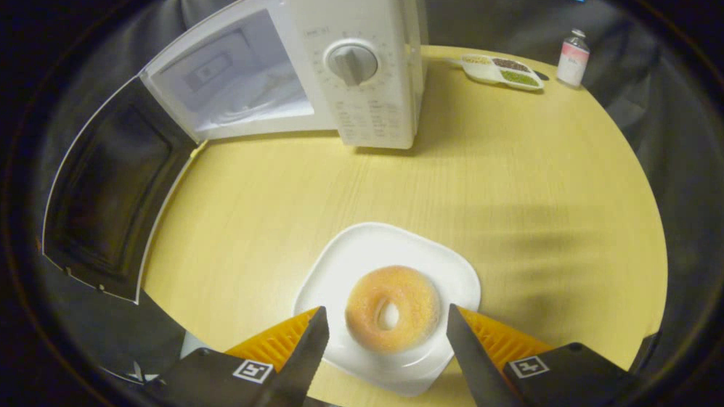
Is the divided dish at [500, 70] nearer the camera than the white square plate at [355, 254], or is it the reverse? white square plate
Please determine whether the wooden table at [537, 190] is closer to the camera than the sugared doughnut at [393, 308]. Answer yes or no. no
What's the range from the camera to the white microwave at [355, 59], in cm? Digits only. 14.6
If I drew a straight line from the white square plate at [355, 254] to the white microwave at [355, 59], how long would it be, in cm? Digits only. 18.6
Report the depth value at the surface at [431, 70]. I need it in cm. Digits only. 35.8
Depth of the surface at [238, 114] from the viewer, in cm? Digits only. 32.0
